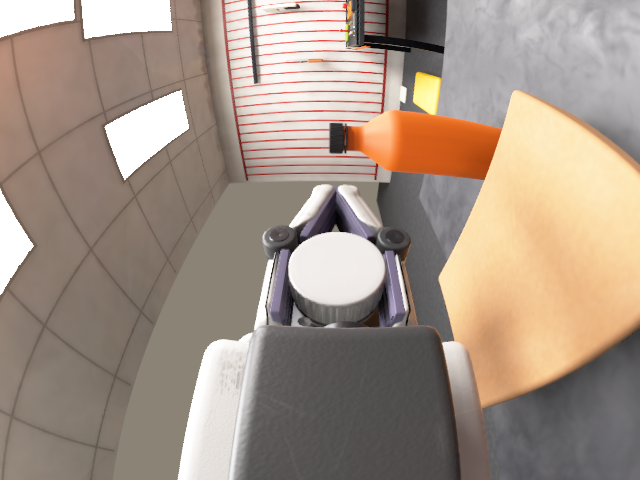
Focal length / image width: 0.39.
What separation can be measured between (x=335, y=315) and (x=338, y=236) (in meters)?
0.04

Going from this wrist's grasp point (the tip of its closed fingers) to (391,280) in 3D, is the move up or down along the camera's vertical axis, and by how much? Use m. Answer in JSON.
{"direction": "down", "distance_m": 0.029}

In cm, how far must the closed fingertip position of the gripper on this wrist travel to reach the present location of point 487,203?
13.2

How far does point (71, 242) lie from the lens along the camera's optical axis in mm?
1177

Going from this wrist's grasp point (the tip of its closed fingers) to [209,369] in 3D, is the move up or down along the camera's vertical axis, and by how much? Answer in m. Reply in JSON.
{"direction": "down", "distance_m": 0.045}

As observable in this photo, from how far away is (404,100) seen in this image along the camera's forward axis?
297.4 centimetres

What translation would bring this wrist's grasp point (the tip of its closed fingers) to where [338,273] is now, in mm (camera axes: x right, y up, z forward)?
(-2, -27, -46)

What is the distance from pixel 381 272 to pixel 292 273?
0.108 ft

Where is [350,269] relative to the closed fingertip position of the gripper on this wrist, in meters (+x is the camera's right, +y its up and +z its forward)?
(0.002, -0.025, -0.045)

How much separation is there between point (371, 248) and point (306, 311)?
0.04m

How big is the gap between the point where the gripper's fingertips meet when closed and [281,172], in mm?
4326

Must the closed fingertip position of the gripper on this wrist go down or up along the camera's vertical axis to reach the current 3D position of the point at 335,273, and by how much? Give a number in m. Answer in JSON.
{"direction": "down", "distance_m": 0.027}

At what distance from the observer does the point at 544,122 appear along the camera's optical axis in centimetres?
9.1

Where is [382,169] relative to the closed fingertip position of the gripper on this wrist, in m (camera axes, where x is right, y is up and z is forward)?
(1.088, 1.223, 3.978)

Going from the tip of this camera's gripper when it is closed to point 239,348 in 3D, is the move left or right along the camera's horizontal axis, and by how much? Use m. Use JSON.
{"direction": "left", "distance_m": 0.029}

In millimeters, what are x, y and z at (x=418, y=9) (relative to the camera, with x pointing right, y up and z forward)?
(1198, 2804, 1887)

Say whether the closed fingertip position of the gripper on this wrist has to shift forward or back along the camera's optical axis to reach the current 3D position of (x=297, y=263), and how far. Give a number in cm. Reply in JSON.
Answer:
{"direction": "back", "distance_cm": 4.2}

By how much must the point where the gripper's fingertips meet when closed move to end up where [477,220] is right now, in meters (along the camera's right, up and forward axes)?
(0.127, 0.003, 0.048)

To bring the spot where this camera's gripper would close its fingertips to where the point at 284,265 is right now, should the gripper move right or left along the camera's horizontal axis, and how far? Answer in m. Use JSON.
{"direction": "left", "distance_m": 0.022}

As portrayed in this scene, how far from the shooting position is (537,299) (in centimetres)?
10.6
